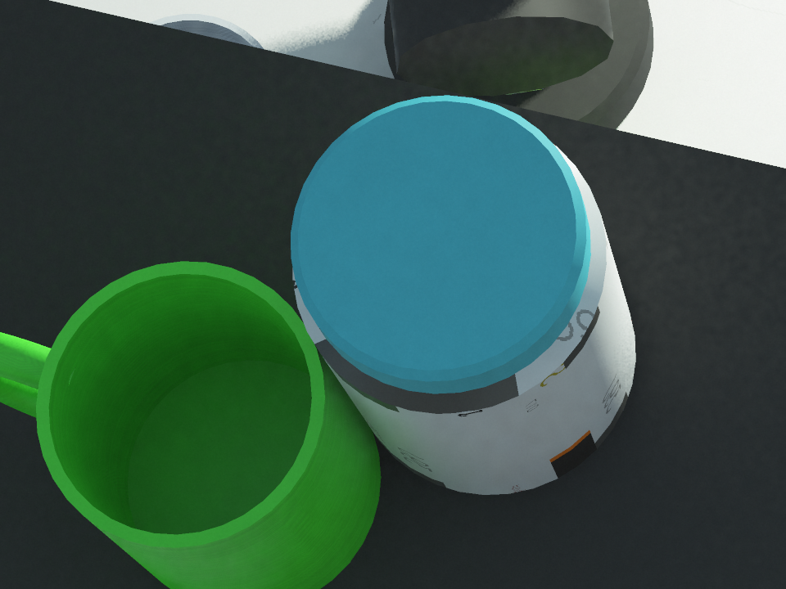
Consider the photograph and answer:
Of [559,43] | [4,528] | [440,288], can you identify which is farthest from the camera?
[559,43]

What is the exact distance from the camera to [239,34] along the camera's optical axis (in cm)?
139.2

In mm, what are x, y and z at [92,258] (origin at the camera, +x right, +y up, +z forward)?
(-77, 9, 830)

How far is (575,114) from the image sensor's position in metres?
1.431

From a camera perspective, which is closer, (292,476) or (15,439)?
(292,476)

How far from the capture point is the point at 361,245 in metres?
0.703

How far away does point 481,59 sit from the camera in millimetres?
1349

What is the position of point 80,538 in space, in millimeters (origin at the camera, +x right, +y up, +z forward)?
(-78, -61, 811)

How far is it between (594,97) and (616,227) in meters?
0.625

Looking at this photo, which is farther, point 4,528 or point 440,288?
point 4,528

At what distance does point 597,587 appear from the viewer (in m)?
0.788

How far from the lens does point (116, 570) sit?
80.7 cm

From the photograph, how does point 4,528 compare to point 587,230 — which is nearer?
point 587,230

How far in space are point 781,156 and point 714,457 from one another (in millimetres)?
670

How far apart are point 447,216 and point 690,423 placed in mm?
122

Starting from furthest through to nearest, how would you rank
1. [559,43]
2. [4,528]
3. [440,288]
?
1. [559,43]
2. [4,528]
3. [440,288]

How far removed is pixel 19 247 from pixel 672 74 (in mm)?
676

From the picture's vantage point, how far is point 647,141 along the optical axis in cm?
81.7

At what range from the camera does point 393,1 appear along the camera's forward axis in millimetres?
1347

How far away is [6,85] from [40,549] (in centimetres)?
12.5

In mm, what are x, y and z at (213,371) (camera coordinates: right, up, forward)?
(-45, -19, 813)

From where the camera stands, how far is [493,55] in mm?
1346
